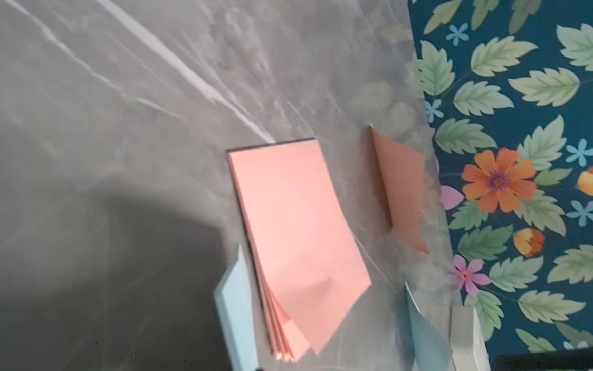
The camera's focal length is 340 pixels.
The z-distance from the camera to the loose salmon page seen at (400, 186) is 271mm.
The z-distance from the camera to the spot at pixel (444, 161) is 572mm.
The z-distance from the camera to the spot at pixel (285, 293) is 132mm.
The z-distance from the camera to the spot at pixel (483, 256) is 569mm.
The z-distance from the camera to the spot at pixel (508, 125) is 530mm.
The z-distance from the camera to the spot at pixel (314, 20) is 221mm.
